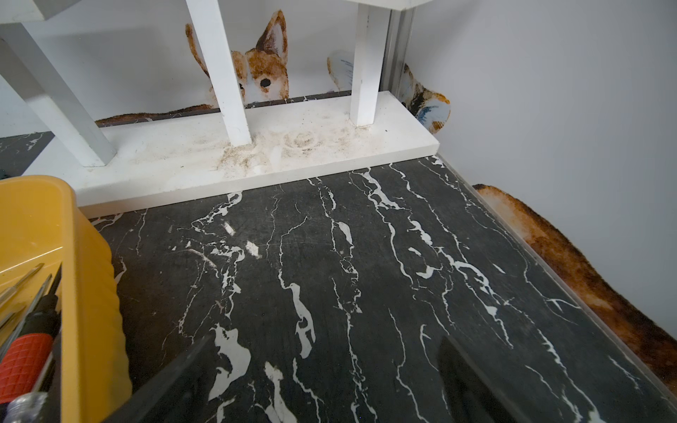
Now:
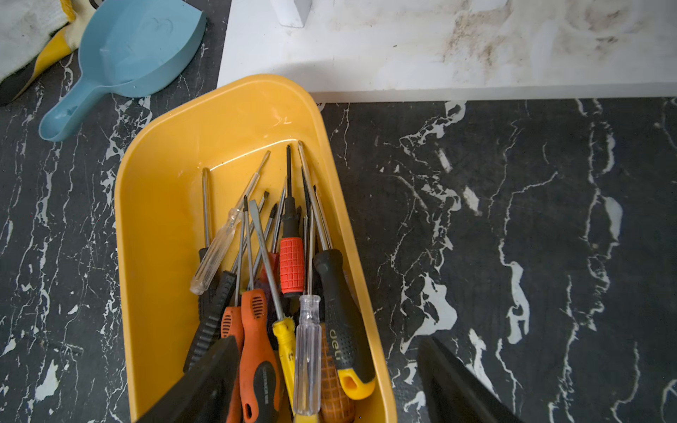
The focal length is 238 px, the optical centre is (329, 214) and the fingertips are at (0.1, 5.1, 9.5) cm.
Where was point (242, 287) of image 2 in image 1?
out of view
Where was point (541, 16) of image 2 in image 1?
[273, 144]
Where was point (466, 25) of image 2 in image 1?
[231, 152]
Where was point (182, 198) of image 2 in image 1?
out of view
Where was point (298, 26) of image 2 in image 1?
[99, 165]
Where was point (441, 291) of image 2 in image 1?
[232, 336]
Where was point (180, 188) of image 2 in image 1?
out of view
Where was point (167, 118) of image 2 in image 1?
out of view
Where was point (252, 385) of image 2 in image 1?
out of view
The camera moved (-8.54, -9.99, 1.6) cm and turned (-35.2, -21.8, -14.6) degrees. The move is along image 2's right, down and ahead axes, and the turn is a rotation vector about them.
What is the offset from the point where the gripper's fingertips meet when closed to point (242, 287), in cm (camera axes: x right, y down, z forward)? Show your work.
Same point in image 1: out of view, so can't triangulate
Depth ≈ 21.0 cm
Right of the camera ≈ -7.7 cm
Down from the camera ≈ 6.1 cm
From the fingertips = (right, down, depth) − fingertips = (-7.7, 6.1, 21.0) − (0.1, 5.1, 9.5) = (-7.8, 1.0, 11.5) cm
Between the fingers? no
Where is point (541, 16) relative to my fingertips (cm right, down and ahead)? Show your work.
Same point in image 1: (273, 144)
Lens distortion: small
Without the rotation = (273, 144) rotated by (35.2, 21.8, 14.6) degrees = (419, -93)
Shift in x = 419 − 541 = -122 px
Pixels from centre = 419 − 329 = 90 px
Depth = (focal length × move right − pixels from centre × move ahead) ÷ shift = (238 × (-8.54) − 90 × 1.6) ÷ (-122) = (-2032.52 − 144) ÷ (-122) = -2176.52 ÷ (-122) = 17.8 cm
Right of the camera ≈ 15.9 cm
Down from the camera ≈ -13.9 cm
From the fingertips = (right, down, depth) − fingertips = (15.9, -13.9, 17.8) − (0.1, 5.1, 9.5) = (15.8, -19.0, 8.3) cm
Between the fingers? no
